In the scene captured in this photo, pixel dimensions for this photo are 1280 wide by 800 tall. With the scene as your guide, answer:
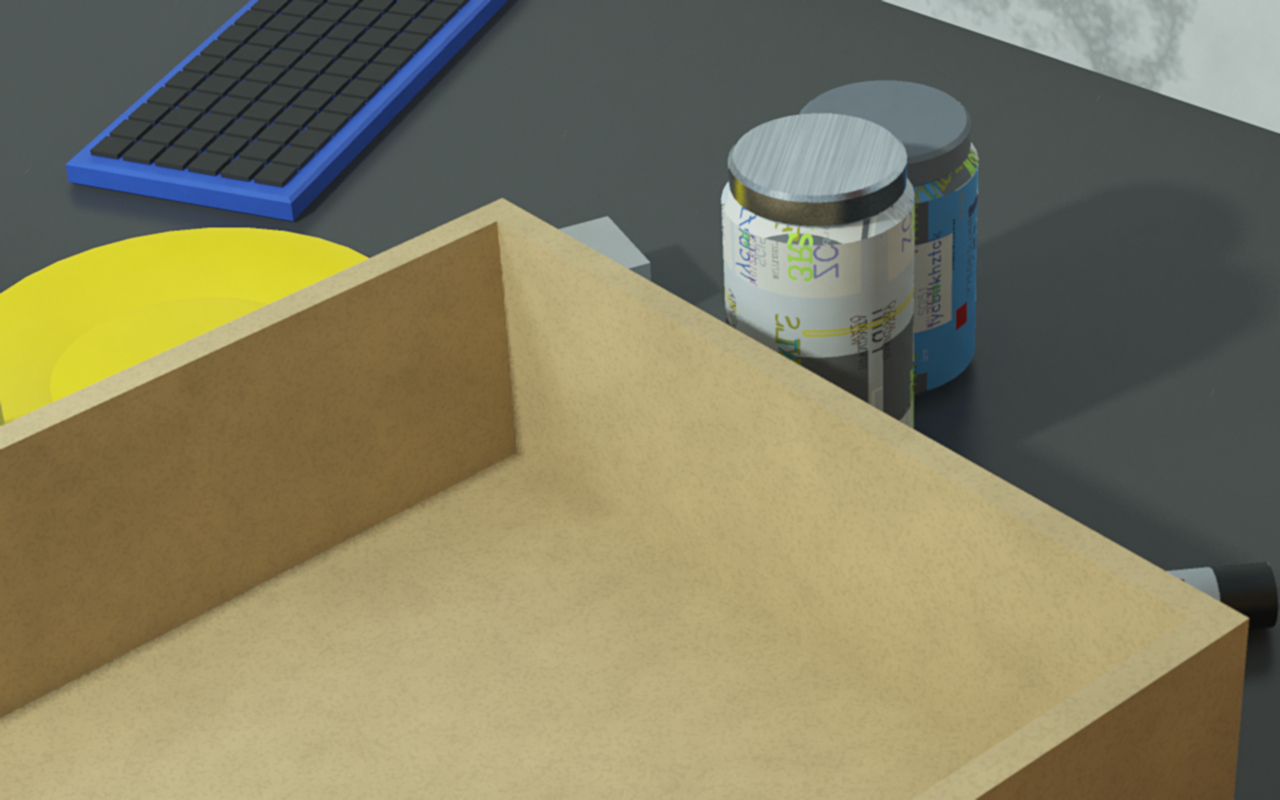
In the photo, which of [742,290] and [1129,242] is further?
[1129,242]

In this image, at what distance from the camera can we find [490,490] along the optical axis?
1278 mm

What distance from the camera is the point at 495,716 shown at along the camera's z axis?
1.152 meters

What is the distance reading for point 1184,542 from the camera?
122.9 centimetres

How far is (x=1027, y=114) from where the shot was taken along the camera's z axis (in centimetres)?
154.2

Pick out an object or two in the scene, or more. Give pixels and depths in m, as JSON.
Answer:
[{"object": "jar", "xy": [825, 252], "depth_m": 1.186}]

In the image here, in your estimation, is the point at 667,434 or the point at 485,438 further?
the point at 485,438

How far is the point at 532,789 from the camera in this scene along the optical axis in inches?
43.91

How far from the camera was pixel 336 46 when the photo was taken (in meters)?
1.606

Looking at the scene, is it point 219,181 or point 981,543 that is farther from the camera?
point 219,181

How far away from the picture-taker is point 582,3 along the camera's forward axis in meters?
1.675

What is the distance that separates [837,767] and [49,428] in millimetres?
323

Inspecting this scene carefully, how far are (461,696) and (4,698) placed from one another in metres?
0.178

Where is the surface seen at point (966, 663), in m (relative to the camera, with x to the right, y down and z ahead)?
(0.121, 0.098, 1.104)

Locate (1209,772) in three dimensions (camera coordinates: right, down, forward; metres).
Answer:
(0.195, 0.127, 1.018)

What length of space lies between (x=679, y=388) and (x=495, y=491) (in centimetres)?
13.2

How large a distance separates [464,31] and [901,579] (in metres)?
0.613

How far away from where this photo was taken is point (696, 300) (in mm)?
1405
